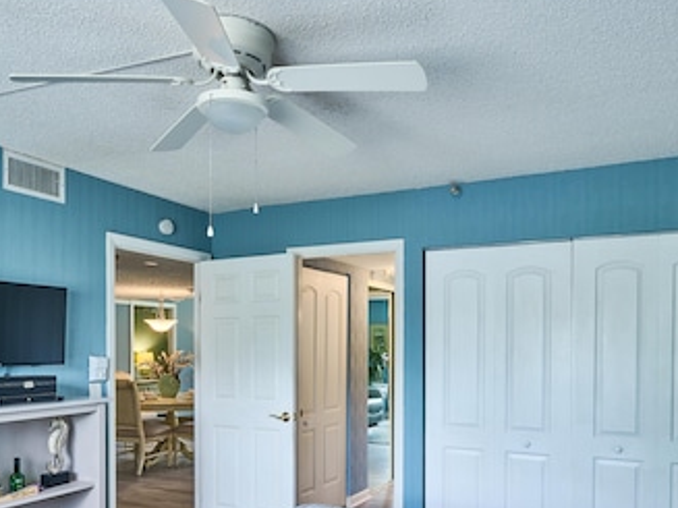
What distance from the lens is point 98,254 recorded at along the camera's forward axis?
386 centimetres

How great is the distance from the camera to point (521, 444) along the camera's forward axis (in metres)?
3.38

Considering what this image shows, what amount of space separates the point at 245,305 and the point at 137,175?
44.4 inches

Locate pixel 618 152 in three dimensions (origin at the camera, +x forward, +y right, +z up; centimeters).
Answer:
(320, 153, 54)

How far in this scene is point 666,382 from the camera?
119 inches

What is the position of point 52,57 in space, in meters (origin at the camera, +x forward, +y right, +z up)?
(2.33, -1.02, 0.69)

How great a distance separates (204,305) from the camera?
450 cm

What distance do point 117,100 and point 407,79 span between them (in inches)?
59.5

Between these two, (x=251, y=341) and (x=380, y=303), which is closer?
(x=251, y=341)

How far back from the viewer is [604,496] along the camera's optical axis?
308 centimetres

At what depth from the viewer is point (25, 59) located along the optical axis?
236cm

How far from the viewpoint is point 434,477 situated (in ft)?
11.8

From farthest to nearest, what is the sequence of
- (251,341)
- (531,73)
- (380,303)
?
1. (380,303)
2. (251,341)
3. (531,73)

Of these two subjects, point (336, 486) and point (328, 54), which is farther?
point (336, 486)

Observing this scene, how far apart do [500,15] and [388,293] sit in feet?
16.8

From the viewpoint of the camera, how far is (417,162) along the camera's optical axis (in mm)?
3453

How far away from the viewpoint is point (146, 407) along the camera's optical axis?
22.8ft

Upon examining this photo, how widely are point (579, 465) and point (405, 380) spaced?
3.98 feet

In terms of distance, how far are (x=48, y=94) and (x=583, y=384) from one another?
3041mm

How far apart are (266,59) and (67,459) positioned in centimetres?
260

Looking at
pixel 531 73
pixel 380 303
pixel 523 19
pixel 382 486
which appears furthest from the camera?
pixel 380 303

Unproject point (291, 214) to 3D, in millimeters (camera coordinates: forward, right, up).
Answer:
(4448, -335, 262)

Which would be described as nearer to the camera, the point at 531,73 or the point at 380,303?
the point at 531,73
